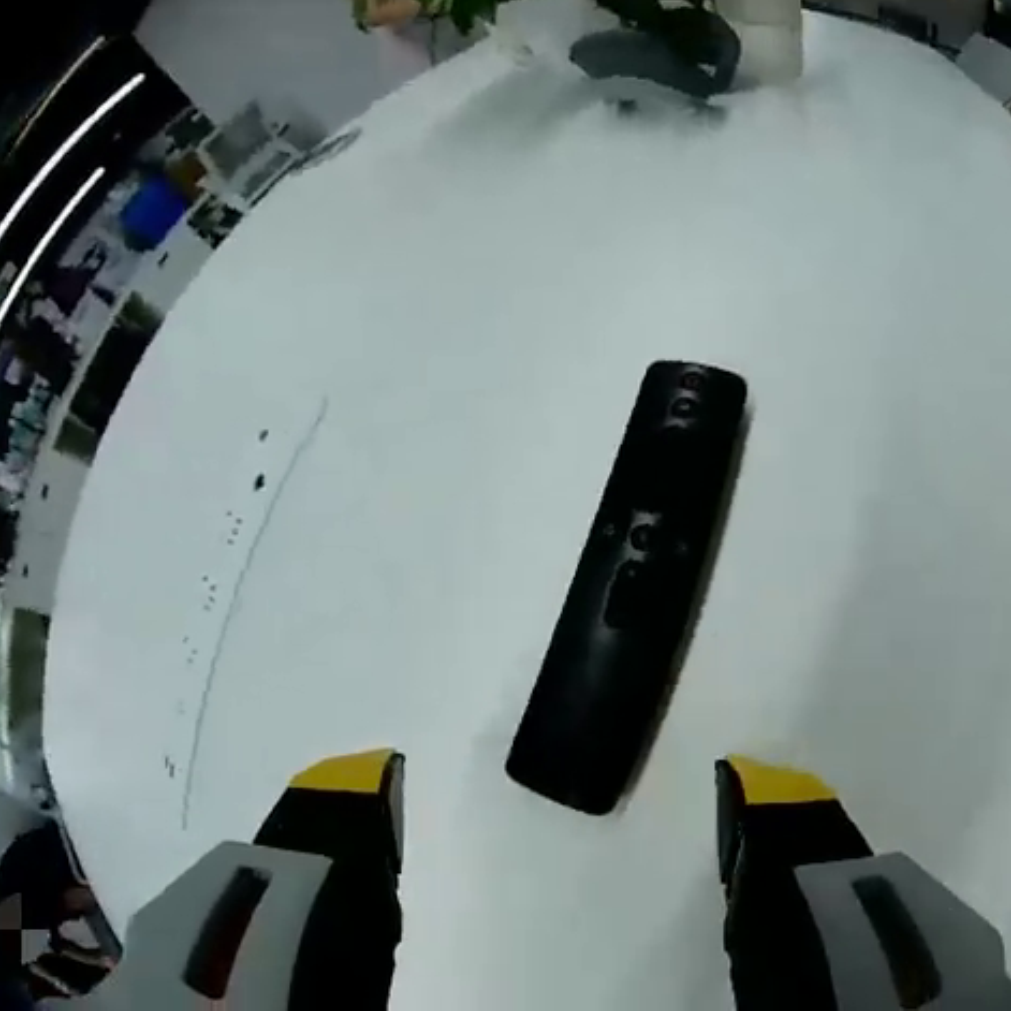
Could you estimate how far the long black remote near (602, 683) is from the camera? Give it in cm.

Approximately 13.3 cm

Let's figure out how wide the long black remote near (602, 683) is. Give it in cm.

Approximately 3.9 cm

